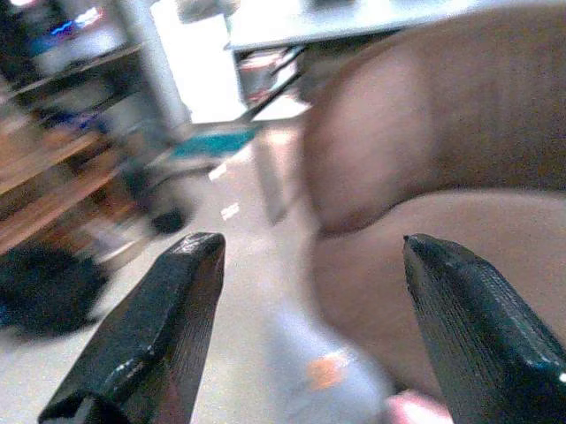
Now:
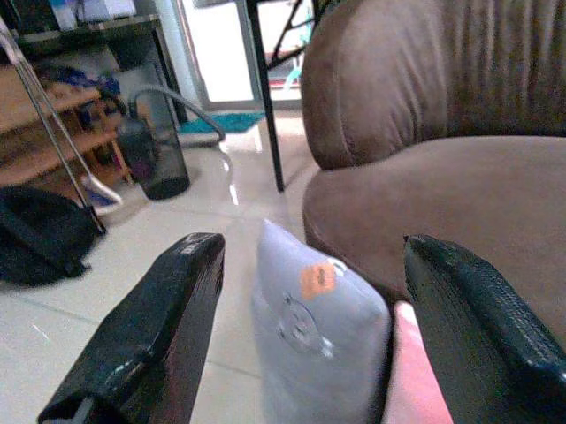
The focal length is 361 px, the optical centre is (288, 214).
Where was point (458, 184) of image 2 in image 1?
hidden
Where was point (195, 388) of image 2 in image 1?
on the gripper
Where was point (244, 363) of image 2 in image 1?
[257, 409]
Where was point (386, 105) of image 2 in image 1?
[373, 177]
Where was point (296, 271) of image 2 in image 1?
[302, 360]
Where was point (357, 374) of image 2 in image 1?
out of view
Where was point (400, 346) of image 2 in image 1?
out of view
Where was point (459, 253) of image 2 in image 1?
on the gripper
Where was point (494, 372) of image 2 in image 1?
on the gripper
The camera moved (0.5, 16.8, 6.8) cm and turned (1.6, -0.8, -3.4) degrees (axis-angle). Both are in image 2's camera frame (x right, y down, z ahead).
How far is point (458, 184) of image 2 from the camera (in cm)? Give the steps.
Match in image 1: hidden, so can't triangulate
Estimated depth ≈ 55.8 cm
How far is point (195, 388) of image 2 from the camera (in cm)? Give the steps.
Match in image 1: it moves with the camera, so can't triangulate
Estimated depth ≈ 7.8 cm
